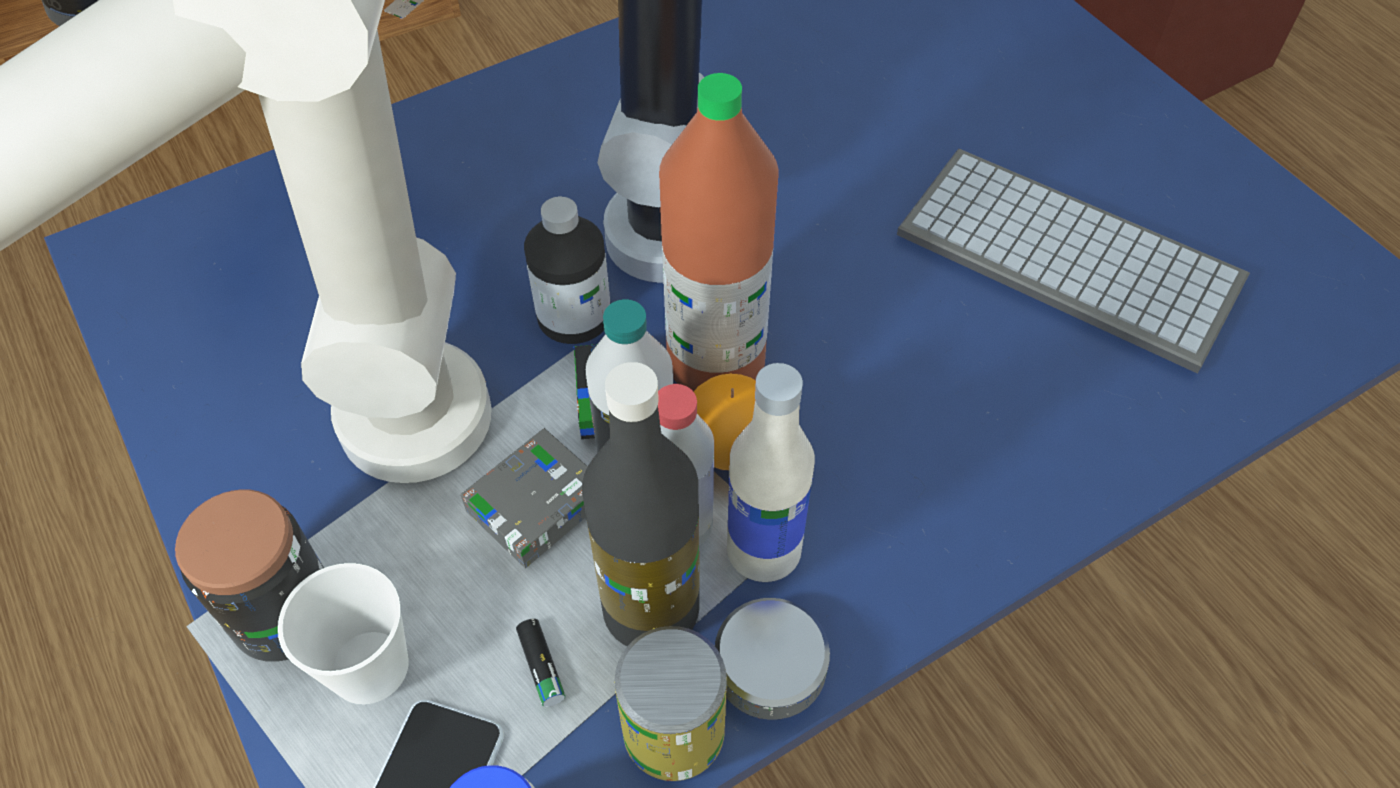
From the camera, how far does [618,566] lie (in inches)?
30.89

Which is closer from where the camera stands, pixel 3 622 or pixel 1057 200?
pixel 1057 200

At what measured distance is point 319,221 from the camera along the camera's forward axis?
29.96 inches

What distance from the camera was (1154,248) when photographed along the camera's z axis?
1112mm

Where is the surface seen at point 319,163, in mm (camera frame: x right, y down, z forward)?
(-232, -140, 716)

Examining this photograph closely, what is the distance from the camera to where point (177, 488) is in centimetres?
98.2

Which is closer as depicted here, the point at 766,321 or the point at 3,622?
the point at 766,321

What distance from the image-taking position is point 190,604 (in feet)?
3.026

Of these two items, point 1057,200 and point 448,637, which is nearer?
point 448,637

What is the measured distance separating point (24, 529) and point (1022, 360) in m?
1.584

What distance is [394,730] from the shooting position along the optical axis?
862 millimetres

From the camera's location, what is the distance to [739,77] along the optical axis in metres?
1.272

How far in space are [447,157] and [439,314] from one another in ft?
1.185

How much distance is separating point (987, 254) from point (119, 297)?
81.4 centimetres

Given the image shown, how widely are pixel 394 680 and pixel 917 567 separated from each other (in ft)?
1.349

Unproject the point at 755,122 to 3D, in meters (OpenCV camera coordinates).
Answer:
(0.058, -0.284, 1.232)

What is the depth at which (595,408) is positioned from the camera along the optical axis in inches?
34.75
